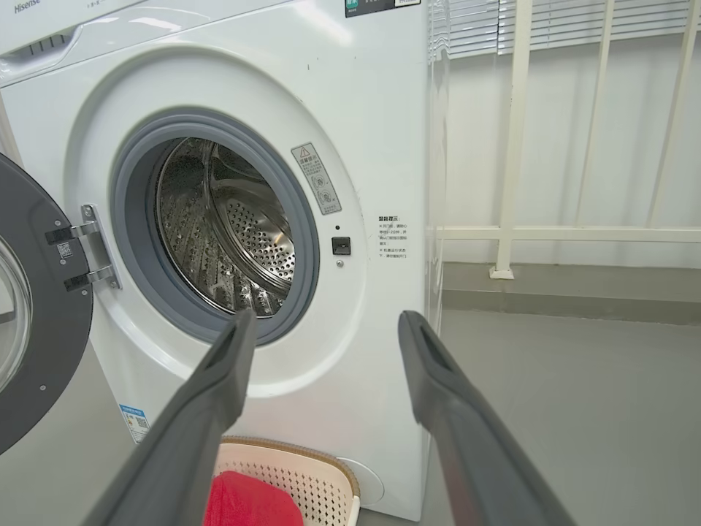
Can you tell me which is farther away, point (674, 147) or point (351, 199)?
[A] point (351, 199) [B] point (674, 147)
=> [B] point (674, 147)
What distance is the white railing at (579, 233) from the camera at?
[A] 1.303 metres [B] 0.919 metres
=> [A] 1.303 metres
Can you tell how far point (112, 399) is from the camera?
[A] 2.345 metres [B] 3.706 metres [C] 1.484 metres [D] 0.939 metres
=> [D] 0.939 metres
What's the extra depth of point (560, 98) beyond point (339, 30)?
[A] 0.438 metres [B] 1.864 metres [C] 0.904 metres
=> [C] 0.904 metres
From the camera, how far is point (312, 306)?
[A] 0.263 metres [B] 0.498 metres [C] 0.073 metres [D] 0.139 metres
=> [B] 0.498 metres
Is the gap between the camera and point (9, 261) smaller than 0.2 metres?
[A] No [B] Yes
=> [A] No
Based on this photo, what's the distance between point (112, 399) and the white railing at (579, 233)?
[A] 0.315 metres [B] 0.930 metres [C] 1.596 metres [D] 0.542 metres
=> [C] 1.596 metres
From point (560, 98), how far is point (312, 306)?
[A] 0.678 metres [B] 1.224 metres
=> [B] 1.224 metres
